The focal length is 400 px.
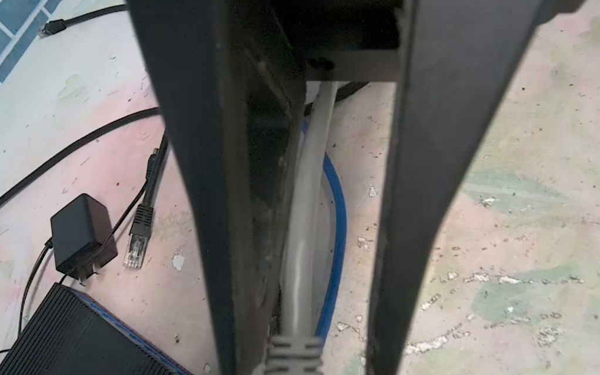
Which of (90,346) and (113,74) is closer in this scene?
(90,346)

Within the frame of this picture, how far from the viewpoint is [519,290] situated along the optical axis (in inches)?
7.47

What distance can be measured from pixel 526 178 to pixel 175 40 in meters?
0.207

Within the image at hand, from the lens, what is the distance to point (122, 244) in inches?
11.78

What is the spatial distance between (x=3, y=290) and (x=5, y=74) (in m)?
0.360

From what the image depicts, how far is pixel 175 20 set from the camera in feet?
0.207

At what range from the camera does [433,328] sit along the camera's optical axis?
19.4 cm

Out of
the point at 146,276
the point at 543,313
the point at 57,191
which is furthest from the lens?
the point at 57,191

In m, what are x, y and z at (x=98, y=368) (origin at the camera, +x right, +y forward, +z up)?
(-0.115, 0.219, -0.096)

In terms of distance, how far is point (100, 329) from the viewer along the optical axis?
0.763ft

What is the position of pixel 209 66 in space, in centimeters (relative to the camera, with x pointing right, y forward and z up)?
(-1.5, 6.3, 1.8)

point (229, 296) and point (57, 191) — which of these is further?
point (57, 191)

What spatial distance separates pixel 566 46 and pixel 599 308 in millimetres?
150

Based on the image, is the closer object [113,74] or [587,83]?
[587,83]

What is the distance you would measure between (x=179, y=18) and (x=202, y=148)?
19 mm

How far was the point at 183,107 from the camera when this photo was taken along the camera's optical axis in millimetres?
65

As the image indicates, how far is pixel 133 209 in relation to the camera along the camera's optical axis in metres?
0.314

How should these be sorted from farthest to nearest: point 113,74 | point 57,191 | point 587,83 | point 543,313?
point 113,74 → point 57,191 → point 587,83 → point 543,313

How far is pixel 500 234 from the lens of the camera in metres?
0.205

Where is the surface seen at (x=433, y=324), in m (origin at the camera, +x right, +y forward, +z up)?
(0.066, 0.195, -0.064)

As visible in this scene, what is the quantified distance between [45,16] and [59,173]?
34.7 centimetres

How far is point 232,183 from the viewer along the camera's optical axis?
6.7cm

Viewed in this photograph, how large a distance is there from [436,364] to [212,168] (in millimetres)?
165
